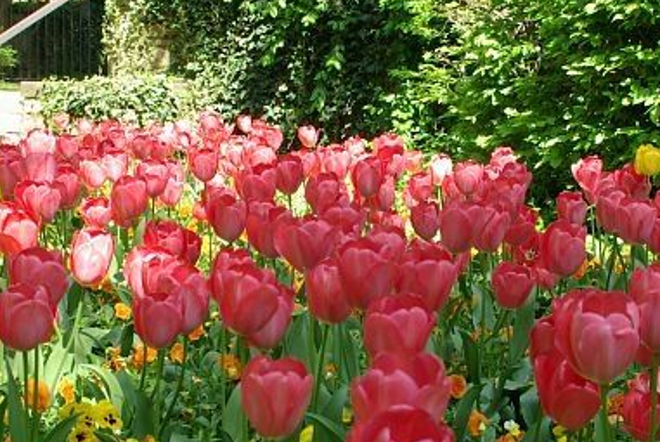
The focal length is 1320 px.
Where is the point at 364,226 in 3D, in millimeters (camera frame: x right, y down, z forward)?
(87, 13, 3313)

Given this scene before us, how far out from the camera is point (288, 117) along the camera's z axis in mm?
13427

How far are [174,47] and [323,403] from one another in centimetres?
1193

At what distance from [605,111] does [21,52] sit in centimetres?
1546

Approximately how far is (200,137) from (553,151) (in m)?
3.27

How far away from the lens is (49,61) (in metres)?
18.8

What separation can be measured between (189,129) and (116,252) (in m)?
1.25

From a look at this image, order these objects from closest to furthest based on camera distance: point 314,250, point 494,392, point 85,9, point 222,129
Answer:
1. point 314,250
2. point 494,392
3. point 222,129
4. point 85,9

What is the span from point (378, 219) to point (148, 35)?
10.8 m

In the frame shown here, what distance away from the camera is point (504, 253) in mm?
4031

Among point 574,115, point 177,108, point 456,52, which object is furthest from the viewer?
point 177,108

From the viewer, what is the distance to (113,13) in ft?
47.9

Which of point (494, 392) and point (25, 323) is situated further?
point (494, 392)

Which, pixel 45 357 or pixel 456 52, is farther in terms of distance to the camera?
pixel 456 52

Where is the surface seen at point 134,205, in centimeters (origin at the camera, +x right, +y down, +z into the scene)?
(-52, -4, 356)

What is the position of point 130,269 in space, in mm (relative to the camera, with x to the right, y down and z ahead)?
(-386, 94, 2584)

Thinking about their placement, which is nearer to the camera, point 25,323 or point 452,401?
point 25,323

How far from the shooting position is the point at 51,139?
481cm

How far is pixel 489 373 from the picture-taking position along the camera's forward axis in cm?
351

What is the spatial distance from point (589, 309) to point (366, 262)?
53cm

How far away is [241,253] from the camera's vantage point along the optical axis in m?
2.41

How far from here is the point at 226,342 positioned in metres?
3.30

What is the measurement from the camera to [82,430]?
2.66 meters
